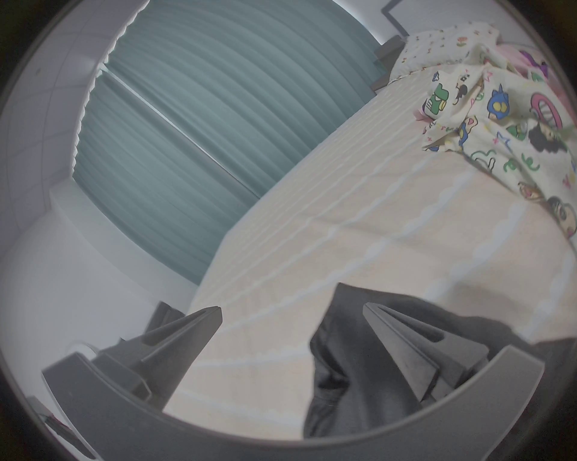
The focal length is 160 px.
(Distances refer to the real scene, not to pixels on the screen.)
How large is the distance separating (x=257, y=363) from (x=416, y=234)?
0.836ft

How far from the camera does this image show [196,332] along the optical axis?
0.061 m

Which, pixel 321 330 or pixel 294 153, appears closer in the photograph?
pixel 321 330

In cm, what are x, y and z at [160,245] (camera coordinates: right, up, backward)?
(-155.4, -18.1, -155.9)

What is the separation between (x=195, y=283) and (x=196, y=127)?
198.5 centimetres

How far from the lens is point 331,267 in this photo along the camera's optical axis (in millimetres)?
201

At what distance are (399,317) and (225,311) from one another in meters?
0.380

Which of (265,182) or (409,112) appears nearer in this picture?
(409,112)

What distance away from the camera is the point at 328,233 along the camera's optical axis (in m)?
0.253

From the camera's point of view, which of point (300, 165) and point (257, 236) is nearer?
point (257, 236)

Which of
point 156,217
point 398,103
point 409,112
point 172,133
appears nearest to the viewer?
point 409,112

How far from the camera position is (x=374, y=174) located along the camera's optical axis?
0.255 m

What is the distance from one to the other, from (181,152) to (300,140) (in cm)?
100.9

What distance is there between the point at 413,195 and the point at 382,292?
0.131 meters

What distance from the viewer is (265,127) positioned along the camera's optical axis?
1.056 metres

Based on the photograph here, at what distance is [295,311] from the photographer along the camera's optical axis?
0.639 feet

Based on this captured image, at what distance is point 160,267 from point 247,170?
1703 mm

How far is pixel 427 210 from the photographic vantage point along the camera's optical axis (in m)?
0.139

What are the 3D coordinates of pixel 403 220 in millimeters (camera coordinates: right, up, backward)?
(136, 12, -159)

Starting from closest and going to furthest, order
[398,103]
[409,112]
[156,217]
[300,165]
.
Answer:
[409,112] < [398,103] < [300,165] < [156,217]

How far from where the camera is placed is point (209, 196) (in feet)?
4.375

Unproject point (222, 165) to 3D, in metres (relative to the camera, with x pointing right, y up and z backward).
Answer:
(-0.551, 0.546, -1.183)

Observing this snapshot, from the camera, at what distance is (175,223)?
144.8cm
